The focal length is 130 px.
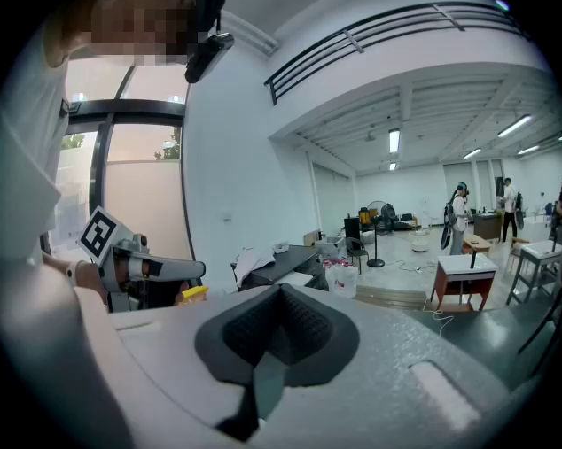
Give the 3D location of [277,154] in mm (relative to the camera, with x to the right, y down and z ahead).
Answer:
(-49, -1093, 1932)

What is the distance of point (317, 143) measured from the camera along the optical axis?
8.476 ft

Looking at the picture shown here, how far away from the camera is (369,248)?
11.550 feet

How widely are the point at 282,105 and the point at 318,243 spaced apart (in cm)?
231.2

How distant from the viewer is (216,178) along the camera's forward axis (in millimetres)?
1266

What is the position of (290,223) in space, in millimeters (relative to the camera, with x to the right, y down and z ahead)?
(146, -14, 2083)

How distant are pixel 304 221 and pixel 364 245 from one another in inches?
108.09

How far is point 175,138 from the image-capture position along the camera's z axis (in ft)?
3.645

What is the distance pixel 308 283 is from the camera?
67.9cm

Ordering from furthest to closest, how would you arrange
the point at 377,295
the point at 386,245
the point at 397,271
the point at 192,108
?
the point at 386,245
the point at 397,271
the point at 377,295
the point at 192,108

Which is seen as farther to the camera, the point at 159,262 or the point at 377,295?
the point at 377,295

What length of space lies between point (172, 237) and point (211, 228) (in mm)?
454

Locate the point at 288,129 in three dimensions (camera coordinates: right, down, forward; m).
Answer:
(0.108, -1.348, 1.649)

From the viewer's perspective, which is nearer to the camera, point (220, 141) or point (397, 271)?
point (220, 141)

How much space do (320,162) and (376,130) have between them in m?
1.485

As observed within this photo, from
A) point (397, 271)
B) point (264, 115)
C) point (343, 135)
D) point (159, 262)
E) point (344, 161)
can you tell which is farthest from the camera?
point (344, 161)

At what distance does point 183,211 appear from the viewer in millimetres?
1199

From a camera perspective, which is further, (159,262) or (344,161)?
(344,161)

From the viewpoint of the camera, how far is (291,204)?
211.1 cm

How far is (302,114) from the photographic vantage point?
1.335 metres

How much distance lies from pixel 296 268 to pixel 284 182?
1.520 metres

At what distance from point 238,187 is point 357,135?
2.673 metres

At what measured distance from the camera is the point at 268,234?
1.757 metres
